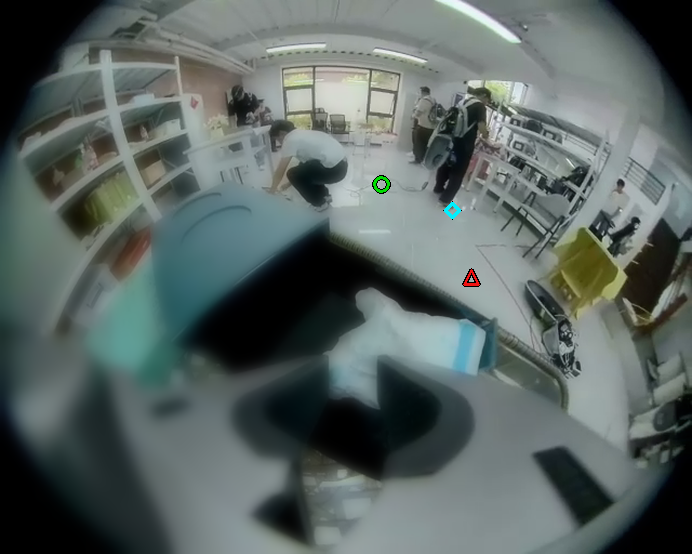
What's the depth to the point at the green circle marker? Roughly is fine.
2.1 meters
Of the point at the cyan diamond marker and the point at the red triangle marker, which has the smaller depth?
the point at the red triangle marker
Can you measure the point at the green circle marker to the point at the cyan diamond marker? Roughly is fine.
1.0 meters
